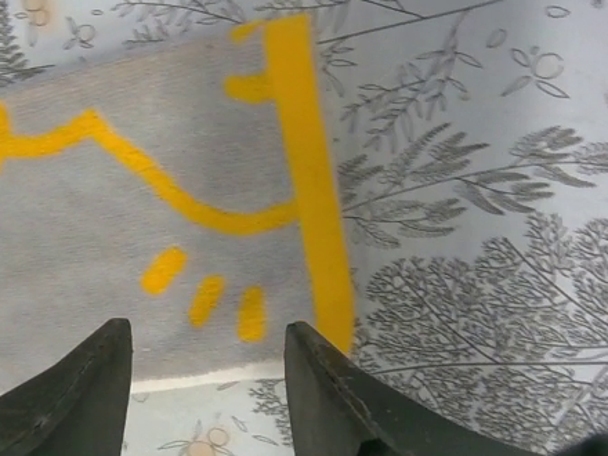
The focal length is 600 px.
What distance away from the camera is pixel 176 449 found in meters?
0.240

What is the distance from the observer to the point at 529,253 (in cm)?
21.3

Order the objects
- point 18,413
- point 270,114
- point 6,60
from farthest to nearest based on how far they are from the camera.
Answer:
point 6,60, point 270,114, point 18,413

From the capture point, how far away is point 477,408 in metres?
0.223

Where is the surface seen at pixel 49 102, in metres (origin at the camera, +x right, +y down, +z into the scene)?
(-0.092, -0.045, 0.207)

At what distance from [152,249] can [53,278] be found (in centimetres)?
4.5

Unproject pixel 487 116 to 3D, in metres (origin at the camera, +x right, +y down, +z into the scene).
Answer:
(0.058, -0.036, 0.207)

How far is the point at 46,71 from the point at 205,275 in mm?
100

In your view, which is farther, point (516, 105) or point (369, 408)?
point (516, 105)

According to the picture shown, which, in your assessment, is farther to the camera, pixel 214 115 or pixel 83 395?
pixel 214 115

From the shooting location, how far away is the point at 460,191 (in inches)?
8.34

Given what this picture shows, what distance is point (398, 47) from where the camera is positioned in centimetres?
20.7

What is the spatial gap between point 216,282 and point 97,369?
0.118 meters

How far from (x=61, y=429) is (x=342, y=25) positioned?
168 millimetres

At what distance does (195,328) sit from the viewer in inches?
8.70

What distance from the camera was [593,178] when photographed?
207 mm

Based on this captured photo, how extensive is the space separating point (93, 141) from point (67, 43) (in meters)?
0.041

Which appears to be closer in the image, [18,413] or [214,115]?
[18,413]

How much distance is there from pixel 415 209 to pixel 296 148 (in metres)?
0.047

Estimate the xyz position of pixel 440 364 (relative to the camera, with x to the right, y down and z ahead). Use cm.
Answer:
(4.8, 4.9, 22.2)

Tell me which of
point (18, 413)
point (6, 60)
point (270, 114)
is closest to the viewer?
point (18, 413)

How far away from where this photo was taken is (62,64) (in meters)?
0.220

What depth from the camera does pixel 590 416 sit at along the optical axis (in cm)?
21.9
